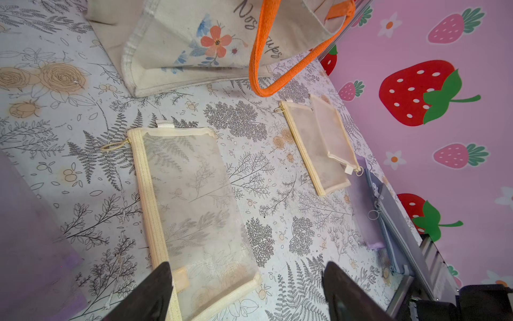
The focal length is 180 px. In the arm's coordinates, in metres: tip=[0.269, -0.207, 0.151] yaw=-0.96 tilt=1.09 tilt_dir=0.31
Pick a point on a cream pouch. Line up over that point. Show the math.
Cream pouch: at (196, 235)
Where the gripper would land: (189, 276)
Offset right in the image ≈ 0.002 m
Offset up in the image ≈ 0.041 m
Image right, in the arm's axes = (cos(yaw), sin(yaw)) = (cos(-0.96), sin(-0.96)) = (0.574, -0.819)
Image up, in the arm's axes = (-sin(yaw), cos(yaw)) = (0.819, 0.574)
Move = offset right · image right + offset up · image up = 0.002 · (0.574, -0.819) + 0.041 · (0.819, 0.574) = (0.035, 0.022) m
New position = tip + move = (0.269, -0.207) + (0.035, 0.022) = (0.304, -0.185) m
Distance to move = √(0.035² + 0.022²) = 0.041 m
Lined up before moving (within 0.02 m)? 0.041 ≥ 0.02, so no
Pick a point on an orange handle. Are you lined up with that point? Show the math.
Orange handle: at (341, 11)
Where the gripper would land: (189, 276)
Offset right in the image ≈ 0.118 m
Offset up in the image ≈ 0.303 m
Image right, in the arm's axes = (cos(yaw), sin(yaw)) = (cos(-0.96), sin(-0.96)) = (0.574, -0.819)
Image up, in the arm's axes = (-sin(yaw), cos(yaw)) = (0.819, 0.574)
Move = offset right · image right + offset up · image up = 0.118 · (0.574, -0.819) + 0.303 · (0.819, 0.574) = (0.316, 0.077) m
New position = tip + move = (0.269, -0.207) + (0.316, 0.077) = (0.585, -0.130) m
Distance to move = √(0.316² + 0.077²) = 0.325 m
Lined up (within 0.02 m)? 0.325 ≥ 0.02, so no
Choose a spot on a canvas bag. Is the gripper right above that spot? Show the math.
Canvas bag: at (173, 44)
Where the gripper would land: (189, 276)
Offset right in the image ≈ -0.077 m
Offset up in the image ≈ 0.238 m
Image right, in the arm's axes = (cos(yaw), sin(yaw)) = (cos(-0.96), sin(-0.96)) = (0.574, -0.819)
Image up, in the arm's axes = (-sin(yaw), cos(yaw)) = (0.819, 0.574)
Move = offset right · image right + offset up · image up = -0.077 · (0.574, -0.819) + 0.238 · (0.819, 0.574) = (0.151, 0.200) m
New position = tip + move = (0.269, -0.207) + (0.151, 0.200) = (0.420, -0.007) m
Distance to move = √(0.151² + 0.200²) = 0.251 m
Lined up (within 0.02 m)? 0.251 ≥ 0.02, so no
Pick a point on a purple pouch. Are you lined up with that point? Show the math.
Purple pouch: at (358, 192)
Where the gripper would land: (189, 276)
Offset right in the image ≈ 0.381 m
Offset up in the image ≈ 0.169 m
Image right, in the arm's axes = (cos(yaw), sin(yaw)) = (cos(-0.96), sin(-0.96)) = (0.574, -0.819)
Image up, in the arm's axes = (-sin(yaw), cos(yaw)) = (0.819, 0.574)
Move = offset right · image right + offset up · image up = 0.381 · (0.574, -0.819) + 0.169 · (0.819, 0.574) = (0.357, -0.215) m
New position = tip + move = (0.269, -0.207) + (0.357, -0.215) = (0.626, -0.422) m
Distance to move = √(0.357² + (-0.215)²) = 0.417 m
Lined up (within 0.02 m)? 0.417 ≥ 0.02, so no
